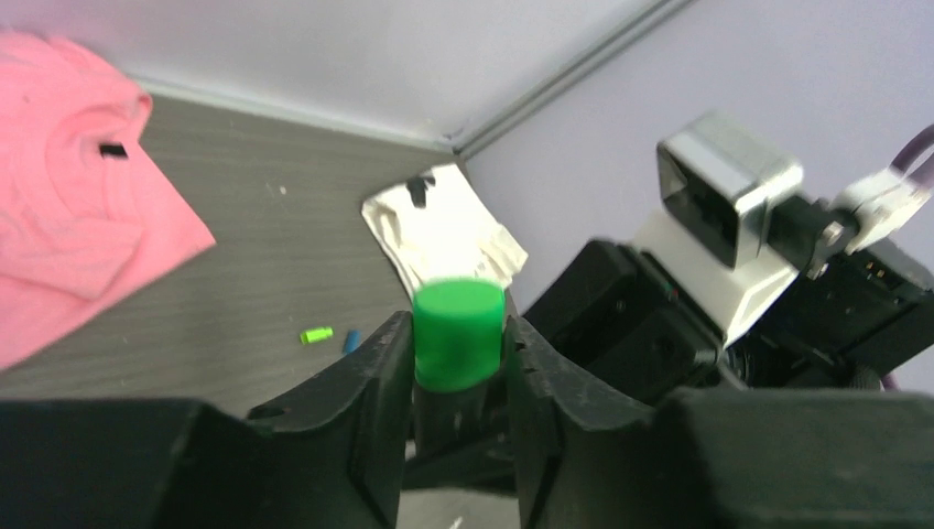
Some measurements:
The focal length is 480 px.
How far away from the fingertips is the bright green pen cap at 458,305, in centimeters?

I'd put it at 1.9 cm.

